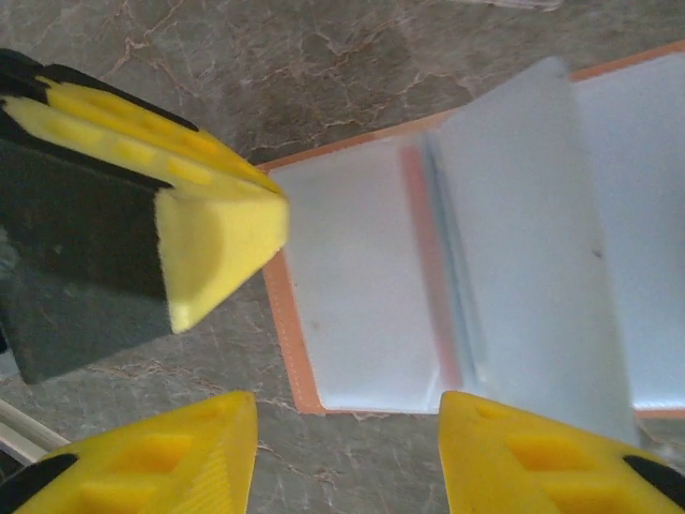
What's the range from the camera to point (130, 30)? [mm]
185 millimetres
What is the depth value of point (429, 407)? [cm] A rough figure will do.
15 centimetres
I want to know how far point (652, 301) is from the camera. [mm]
117 millimetres
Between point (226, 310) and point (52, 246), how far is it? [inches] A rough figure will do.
5 inches
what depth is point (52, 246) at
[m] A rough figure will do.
0.08 metres
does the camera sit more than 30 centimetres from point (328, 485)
no
